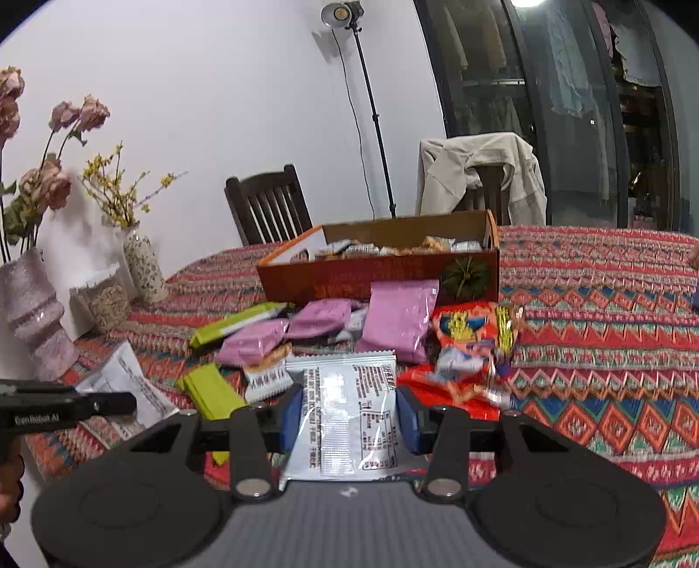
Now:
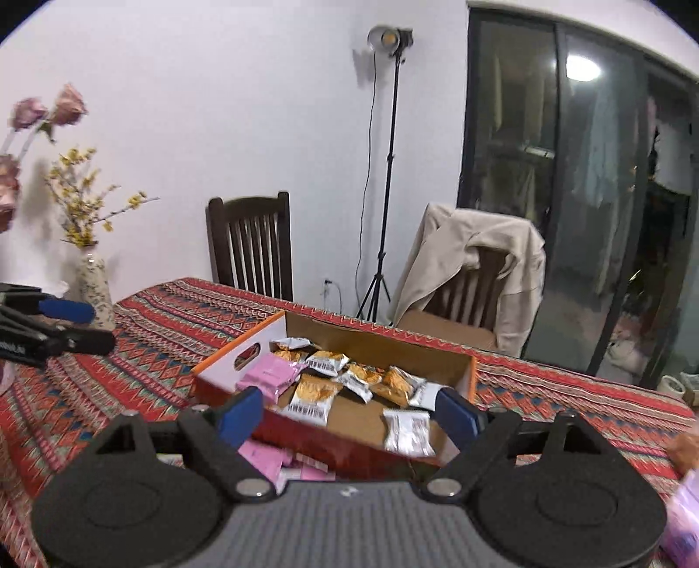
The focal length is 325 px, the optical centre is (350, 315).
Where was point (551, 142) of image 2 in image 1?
[517, 69]
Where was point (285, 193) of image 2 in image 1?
[290, 166]
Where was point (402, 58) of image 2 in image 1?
[358, 27]
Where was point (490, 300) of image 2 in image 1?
[501, 212]
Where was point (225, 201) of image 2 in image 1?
[241, 180]
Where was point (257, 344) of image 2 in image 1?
[304, 250]
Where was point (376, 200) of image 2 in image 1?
[373, 159]
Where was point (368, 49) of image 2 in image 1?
[326, 28]
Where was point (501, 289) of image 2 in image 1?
[507, 198]
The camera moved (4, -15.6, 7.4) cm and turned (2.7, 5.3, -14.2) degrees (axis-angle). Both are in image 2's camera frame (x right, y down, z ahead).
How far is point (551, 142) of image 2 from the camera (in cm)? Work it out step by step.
Match in image 1: (517, 69)
Lens distortion: too large to triangulate
Depth by eye ≈ 148.0 cm
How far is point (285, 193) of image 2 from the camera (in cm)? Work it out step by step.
Match in image 1: (290, 166)
Lens distortion: too large to triangulate
Depth by eye ≈ 117.1 cm
